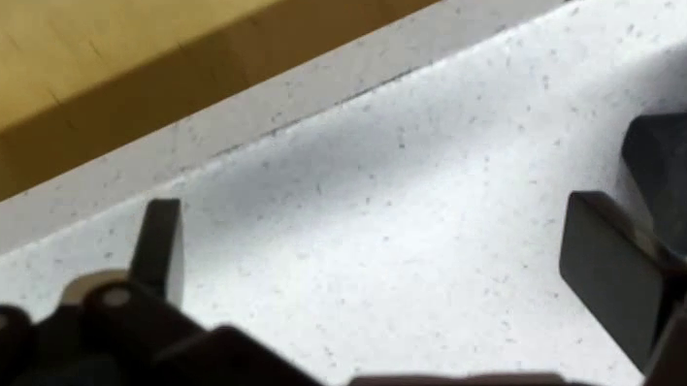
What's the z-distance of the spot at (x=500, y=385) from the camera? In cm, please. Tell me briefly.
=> The camera is 10.0 centimeters from the spot at (x=500, y=385).
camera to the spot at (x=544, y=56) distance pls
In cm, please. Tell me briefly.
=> Looks like 23.9 centimeters.
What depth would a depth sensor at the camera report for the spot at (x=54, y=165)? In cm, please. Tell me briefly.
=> Approximately 38.7 centimeters.
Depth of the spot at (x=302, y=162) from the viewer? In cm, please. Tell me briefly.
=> Estimated at 24.1 centimeters.
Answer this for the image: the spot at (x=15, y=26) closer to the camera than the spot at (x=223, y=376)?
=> No
